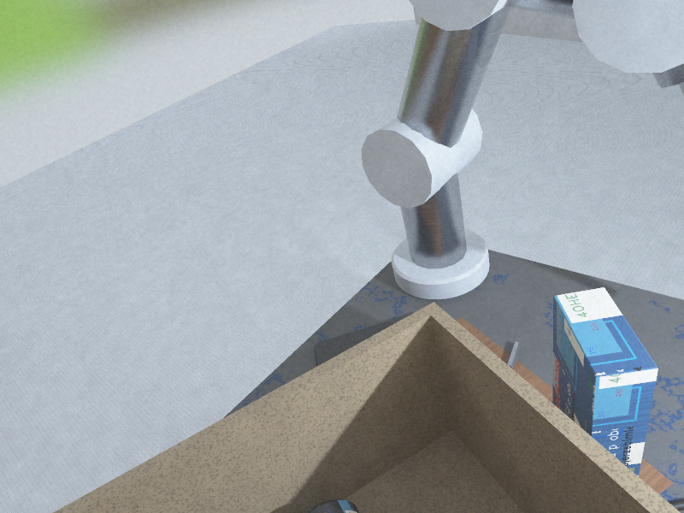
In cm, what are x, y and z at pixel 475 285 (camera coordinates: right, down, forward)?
(18.6, 4.1, 69.4)

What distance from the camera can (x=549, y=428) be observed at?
0.331 metres

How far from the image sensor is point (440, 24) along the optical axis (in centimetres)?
45.8

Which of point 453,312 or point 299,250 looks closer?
point 453,312

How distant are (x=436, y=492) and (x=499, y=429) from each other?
4.55 inches

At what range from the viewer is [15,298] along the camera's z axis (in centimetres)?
244.2

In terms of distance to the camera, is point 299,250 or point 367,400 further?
point 299,250

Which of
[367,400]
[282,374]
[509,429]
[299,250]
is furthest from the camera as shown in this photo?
[299,250]

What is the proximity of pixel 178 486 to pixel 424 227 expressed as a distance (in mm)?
423

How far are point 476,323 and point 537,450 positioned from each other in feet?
0.952

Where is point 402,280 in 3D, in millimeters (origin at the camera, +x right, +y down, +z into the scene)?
(86, 34, 712)

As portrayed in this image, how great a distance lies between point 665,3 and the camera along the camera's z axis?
0.346 meters

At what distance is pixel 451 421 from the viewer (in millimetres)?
515

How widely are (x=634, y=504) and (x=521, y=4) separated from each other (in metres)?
0.391

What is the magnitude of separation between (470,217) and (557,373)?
168.2cm

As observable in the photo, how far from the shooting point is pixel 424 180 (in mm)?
585

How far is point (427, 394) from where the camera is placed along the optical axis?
0.480 m

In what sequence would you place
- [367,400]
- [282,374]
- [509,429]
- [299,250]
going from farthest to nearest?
1. [299,250]
2. [282,374]
3. [367,400]
4. [509,429]

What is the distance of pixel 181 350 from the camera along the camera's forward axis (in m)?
1.822

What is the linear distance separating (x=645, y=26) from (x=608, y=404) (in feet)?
0.898

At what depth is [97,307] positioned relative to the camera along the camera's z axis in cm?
220.1

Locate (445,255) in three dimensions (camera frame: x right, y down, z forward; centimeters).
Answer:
(14.2, -0.2, 68.5)

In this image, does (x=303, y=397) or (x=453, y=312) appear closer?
(x=303, y=397)
